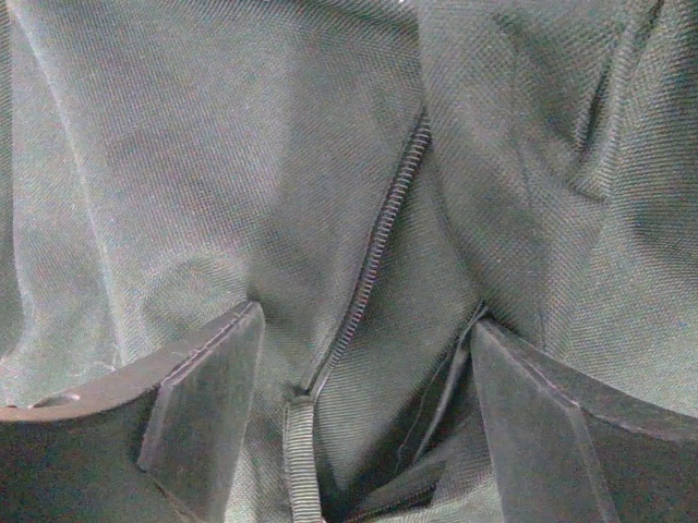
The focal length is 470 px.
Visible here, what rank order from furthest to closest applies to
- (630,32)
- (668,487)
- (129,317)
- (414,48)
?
(129,317) > (414,48) > (630,32) > (668,487)

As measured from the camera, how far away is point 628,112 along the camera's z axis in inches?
4.22

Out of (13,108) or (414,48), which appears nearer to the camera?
(414,48)

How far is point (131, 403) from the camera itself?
76mm

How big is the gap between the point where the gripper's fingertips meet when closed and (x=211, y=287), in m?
0.05

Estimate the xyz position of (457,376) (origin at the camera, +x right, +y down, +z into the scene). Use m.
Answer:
(0.033, 0.035, 0.143)

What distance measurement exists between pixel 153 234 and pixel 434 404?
0.10 meters

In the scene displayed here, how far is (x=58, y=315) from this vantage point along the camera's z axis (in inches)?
7.38

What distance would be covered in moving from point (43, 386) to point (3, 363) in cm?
2.2

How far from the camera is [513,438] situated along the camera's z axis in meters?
0.11

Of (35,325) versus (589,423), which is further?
(35,325)

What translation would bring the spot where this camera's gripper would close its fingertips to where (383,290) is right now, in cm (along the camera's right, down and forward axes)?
(0.5, -1.1, -0.6)

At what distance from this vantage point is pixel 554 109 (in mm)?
107

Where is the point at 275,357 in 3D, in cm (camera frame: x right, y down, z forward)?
(-2.5, 3.3, 15.9)

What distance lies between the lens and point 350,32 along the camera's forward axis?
4.88 inches

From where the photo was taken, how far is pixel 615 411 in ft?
0.24

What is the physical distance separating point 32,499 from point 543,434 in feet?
0.27

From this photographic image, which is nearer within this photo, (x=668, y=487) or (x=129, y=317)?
(x=668, y=487)

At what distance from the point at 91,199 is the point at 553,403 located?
151 millimetres

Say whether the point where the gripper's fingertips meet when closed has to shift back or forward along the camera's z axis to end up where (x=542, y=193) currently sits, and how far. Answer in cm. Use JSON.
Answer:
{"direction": "back", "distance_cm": 3.5}

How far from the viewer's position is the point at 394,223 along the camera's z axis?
0.443 feet

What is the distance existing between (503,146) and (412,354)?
6.8 centimetres

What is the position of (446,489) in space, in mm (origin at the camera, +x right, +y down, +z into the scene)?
(32, 75, 152)

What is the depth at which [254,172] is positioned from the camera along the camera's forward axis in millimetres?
140

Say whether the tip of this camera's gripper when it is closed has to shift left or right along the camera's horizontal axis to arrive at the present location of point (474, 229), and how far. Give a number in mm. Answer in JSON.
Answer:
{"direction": "right", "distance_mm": 28}

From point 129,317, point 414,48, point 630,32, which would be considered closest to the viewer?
point 630,32
